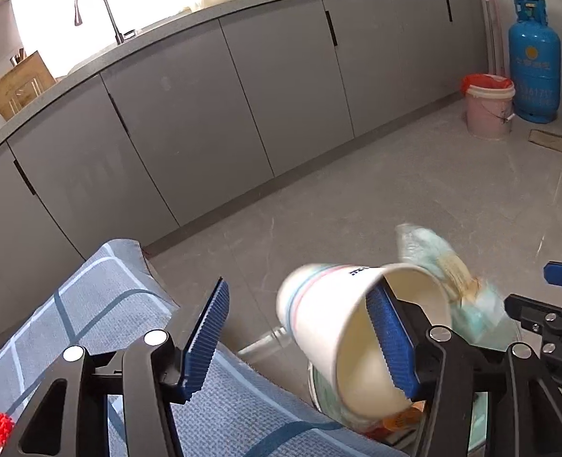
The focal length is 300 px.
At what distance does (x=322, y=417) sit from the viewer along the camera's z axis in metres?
0.195

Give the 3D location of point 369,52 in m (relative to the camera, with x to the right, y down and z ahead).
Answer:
(0.364, -0.728, 1.038)

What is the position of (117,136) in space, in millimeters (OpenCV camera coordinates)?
(-546, -293, 837)

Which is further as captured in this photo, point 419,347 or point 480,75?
point 480,75

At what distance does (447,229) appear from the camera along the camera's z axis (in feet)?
2.676

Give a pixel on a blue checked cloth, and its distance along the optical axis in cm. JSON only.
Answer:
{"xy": [116, 322], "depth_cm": 24.0}

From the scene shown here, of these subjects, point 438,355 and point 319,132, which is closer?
point 438,355

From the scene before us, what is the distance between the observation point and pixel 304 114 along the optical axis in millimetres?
1083

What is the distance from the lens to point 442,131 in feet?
4.012

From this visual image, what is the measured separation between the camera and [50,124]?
705mm

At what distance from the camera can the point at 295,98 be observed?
103.4 centimetres

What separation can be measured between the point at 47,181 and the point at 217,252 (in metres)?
0.693

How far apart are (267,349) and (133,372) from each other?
717 millimetres

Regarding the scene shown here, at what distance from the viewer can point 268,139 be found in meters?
1.079

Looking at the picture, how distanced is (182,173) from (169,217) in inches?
7.17

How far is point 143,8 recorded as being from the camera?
1.021 m

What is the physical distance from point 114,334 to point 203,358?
0.203 m

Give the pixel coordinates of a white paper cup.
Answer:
(336, 322)

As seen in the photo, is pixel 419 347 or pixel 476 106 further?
pixel 476 106
